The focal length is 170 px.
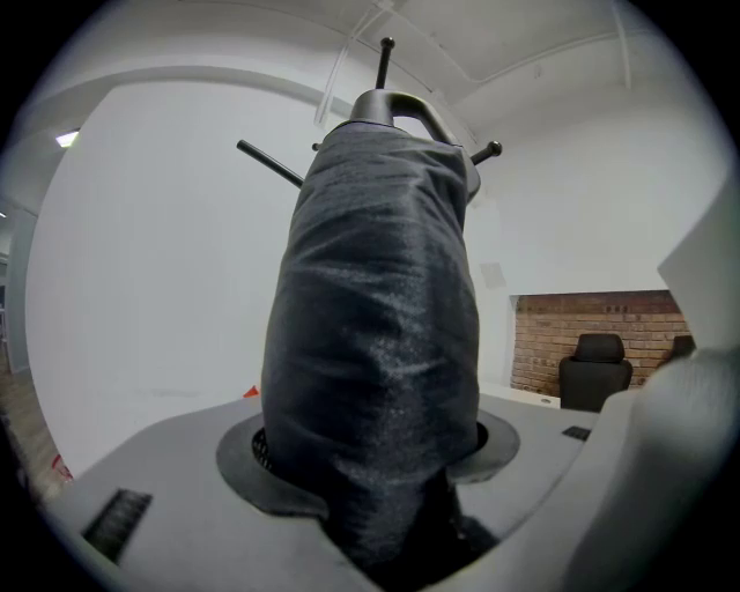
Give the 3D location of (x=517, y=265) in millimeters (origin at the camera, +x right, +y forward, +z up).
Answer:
(1144, 1115, 237)

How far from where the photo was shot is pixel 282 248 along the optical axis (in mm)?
471

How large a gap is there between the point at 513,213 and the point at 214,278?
1904mm

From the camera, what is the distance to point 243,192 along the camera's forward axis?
1.332ft

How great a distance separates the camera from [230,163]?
375mm

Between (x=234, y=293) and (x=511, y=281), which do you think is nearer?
(x=234, y=293)

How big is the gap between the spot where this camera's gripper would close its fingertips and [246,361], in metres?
0.464

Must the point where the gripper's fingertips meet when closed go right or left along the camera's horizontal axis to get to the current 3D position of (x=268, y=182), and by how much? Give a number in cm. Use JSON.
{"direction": "left", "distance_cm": 32.9}

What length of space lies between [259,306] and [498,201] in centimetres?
187.4

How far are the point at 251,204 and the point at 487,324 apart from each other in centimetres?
159.5

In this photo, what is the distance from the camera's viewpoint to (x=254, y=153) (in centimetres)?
16.5

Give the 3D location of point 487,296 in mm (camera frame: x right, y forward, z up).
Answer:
(939, 1252, -7)

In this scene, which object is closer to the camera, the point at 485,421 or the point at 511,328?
the point at 485,421

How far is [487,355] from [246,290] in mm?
1546

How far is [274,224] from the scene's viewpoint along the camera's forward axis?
0.459 m

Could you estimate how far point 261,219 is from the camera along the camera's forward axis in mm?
438

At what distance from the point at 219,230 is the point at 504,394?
1.677 m

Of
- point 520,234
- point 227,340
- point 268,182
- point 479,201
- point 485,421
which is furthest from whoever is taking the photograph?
point 479,201

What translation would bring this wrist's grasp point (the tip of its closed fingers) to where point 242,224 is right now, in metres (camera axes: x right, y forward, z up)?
(-0.372, 0.299, 0.255)

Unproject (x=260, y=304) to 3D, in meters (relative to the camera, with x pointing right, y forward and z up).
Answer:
(-0.302, 0.433, -0.025)

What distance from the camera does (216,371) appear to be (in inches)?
13.72

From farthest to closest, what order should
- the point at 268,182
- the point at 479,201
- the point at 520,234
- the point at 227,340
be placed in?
the point at 479,201 > the point at 520,234 > the point at 268,182 > the point at 227,340

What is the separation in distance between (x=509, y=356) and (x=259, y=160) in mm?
1752

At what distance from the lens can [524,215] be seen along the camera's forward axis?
42.23 inches

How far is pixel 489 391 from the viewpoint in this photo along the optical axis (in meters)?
0.974

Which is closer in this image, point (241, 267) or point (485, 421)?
point (485, 421)

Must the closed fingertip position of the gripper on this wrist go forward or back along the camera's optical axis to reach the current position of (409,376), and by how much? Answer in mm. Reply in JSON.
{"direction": "back", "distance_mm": 62}
